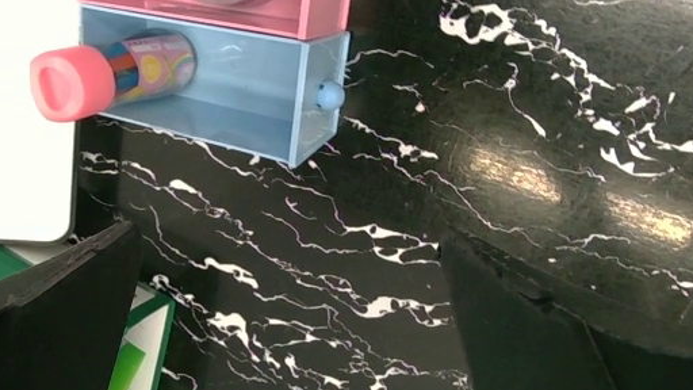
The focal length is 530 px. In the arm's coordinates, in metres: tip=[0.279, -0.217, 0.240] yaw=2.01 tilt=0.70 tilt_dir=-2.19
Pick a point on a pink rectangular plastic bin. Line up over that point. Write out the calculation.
Pink rectangular plastic bin: at (309, 11)
Where the gripper would land: (424, 114)
Offset right in the image ≈ -0.054 m
Offset up in the image ≈ 0.064 m
Image right, in the arm's axes = (cos(yaw), sin(yaw)) = (cos(2.01), sin(2.01)) = (-0.425, 0.905)
Image up, in the arm's axes = (-sin(yaw), cos(yaw)) = (-0.905, -0.425)
Move = offset right * image right + offset up * image up = -0.054 * (-0.425, 0.905) + 0.064 * (-0.905, -0.425) = (-0.035, -0.076) m
Goal = tip + move = (0.279, -0.217) + (-0.035, -0.076) = (0.244, -0.293) m
Length of the move = sqrt((-0.035)^2 + (-0.076)^2) = 0.084 m
Lined up to begin with (within 0.02 m)? 0.084 >= 0.02, so no
